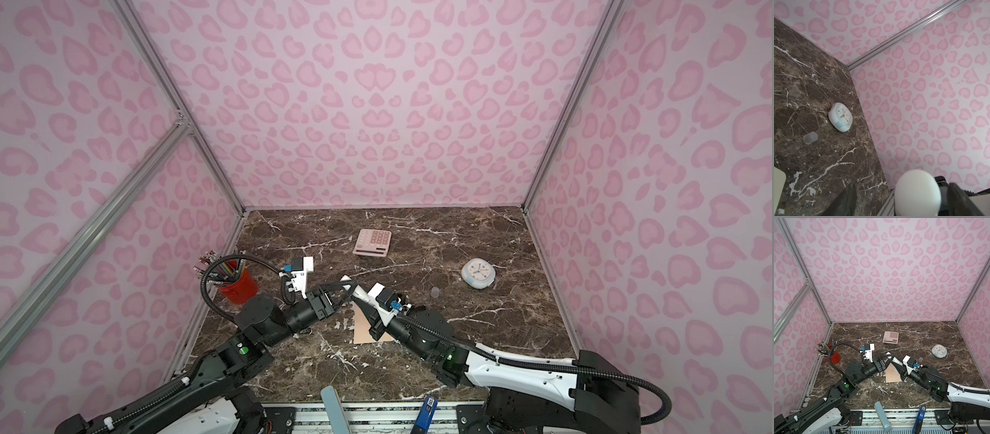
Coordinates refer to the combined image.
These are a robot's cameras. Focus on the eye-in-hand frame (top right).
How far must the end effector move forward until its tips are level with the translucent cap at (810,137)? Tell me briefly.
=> About 23.9 cm.
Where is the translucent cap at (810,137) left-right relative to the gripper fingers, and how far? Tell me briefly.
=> 23.8 cm to the left, roughly.
